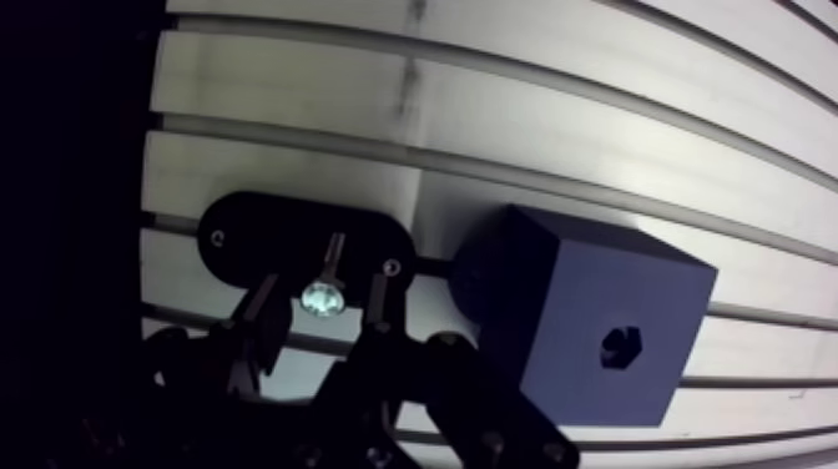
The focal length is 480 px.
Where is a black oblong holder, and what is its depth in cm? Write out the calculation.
Position in the image: (266, 233)
Edge pixels: (300, 291), (314, 202)
Apparent span = sqrt((314 - 300)^2 + (291 - 202)^2) = 90 px
Real span ≈ 4.1 cm
Distance from the camera = focal length * real span / apparent span = 480 * 4.1 / 90 = 21.9 cm
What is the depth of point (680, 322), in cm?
16.7
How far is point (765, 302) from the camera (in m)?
0.248
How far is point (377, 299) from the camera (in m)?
0.154
